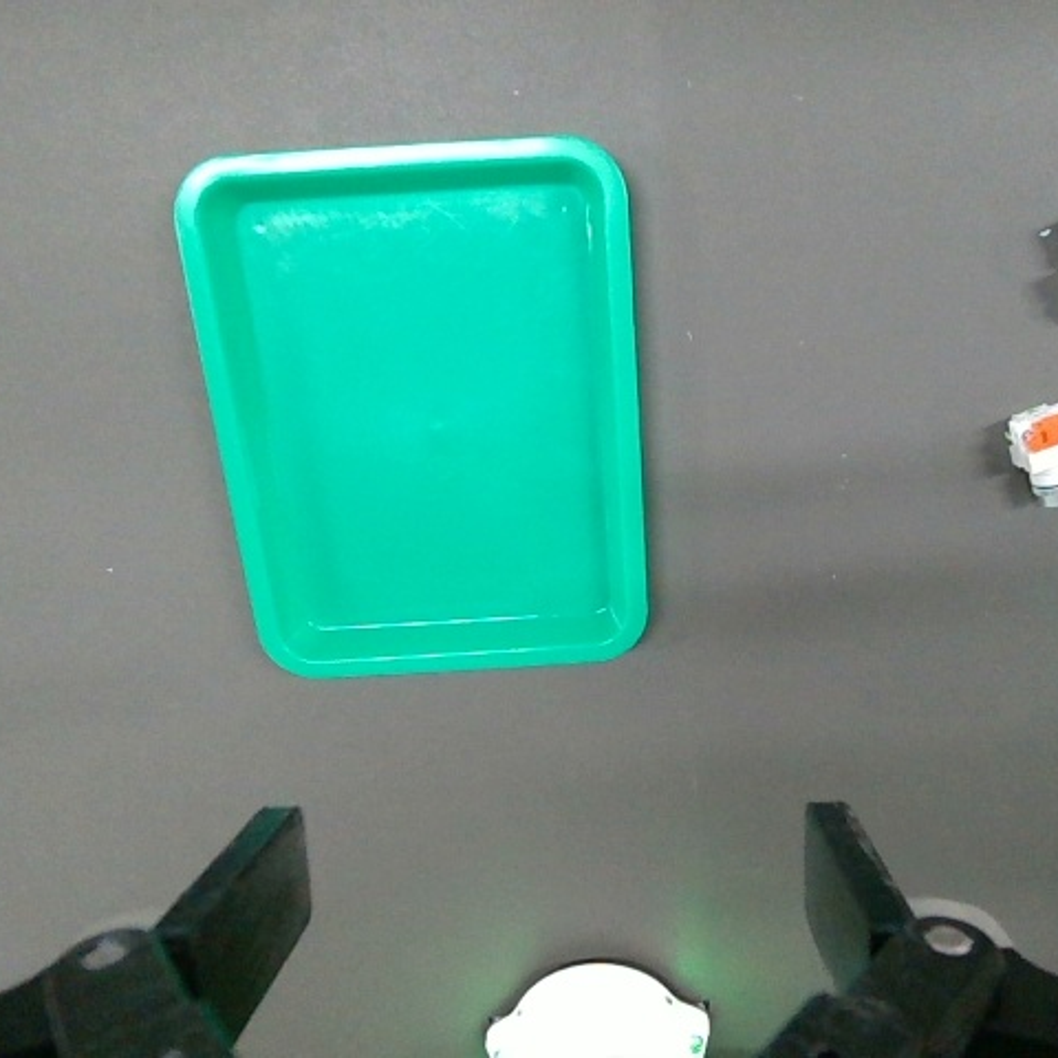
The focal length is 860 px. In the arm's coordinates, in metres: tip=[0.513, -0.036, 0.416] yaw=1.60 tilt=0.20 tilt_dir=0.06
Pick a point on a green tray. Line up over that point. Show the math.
Green tray: pixel (413, 309)
Going straight down, the gripper lands at: (592, 455)
Offset right in the picture ≈ -0.109 m
Offset up in the picture ≈ 0.095 m
Picture right, in the arm's axes = (cos(yaw), sin(yaw)) = (cos(1.60), sin(1.60)) = (-0.029, 1.000)
Picture up, in the arm's axes = (-sin(yaw), cos(yaw)) = (-1.000, -0.029)
Move = offset right * picture right + offset up * picture up = -0.109 * (-0.029, 1.000) + 0.095 * (-1.000, -0.029) = (-0.092, -0.112) m
Goal = tip + move = (0.513, -0.036) + (-0.092, -0.112) = (0.421, -0.148) m
Length of the move = sqrt((-0.092)^2 + (-0.112)^2) = 0.145 m
Lined up to begin with (within 0.02 m)? 0.145 >= 0.02, so no
